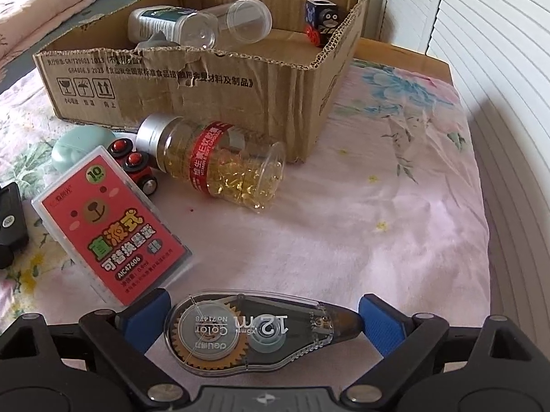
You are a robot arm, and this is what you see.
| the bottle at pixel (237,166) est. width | 4.3 cm. |
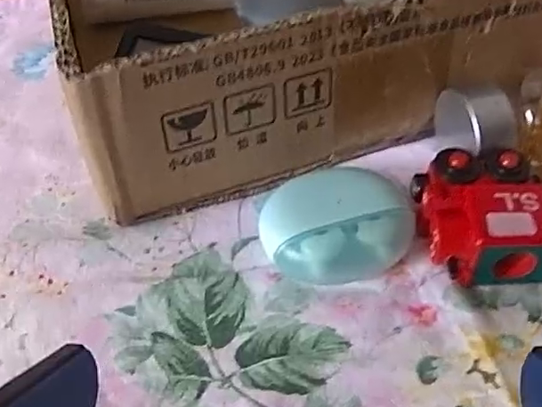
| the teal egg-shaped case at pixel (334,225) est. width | 6.0 cm. |
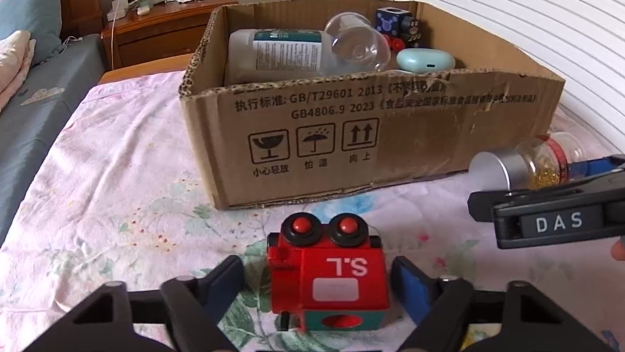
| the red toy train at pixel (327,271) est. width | 4.8 cm. |
